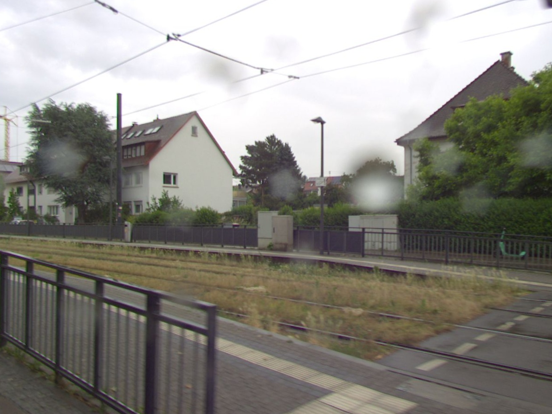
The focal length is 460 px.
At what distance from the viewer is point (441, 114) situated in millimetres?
32990

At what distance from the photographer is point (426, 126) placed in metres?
33.2

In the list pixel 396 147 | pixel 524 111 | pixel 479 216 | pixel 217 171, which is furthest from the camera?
pixel 217 171

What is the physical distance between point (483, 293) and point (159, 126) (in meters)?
47.6

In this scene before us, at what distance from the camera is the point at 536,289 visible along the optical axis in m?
9.35

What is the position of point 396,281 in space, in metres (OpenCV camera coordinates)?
(2.91, 1.76, 11.03)

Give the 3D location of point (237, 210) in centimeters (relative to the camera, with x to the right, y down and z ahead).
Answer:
(-388, 30, 4822)

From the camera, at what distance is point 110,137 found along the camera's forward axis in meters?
44.6

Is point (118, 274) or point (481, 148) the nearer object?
point (118, 274)

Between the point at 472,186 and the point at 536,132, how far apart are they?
3.23 meters

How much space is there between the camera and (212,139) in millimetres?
50412

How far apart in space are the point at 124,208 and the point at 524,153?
37.5 meters

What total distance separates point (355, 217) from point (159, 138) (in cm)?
3203

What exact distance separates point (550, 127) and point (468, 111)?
6.28m

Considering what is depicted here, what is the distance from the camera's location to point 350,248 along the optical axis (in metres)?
15.2

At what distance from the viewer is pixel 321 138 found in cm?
1589

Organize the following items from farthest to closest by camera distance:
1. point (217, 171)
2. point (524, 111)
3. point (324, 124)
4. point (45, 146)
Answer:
point (217, 171) > point (45, 146) > point (524, 111) > point (324, 124)

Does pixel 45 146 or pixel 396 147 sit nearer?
pixel 396 147

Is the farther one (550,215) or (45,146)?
(45,146)

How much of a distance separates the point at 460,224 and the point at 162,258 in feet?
39.0

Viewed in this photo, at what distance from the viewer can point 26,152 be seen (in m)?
46.6

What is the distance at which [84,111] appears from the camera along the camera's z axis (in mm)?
47268

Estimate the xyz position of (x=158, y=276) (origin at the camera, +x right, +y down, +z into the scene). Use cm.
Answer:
(-310, 180, 1248)
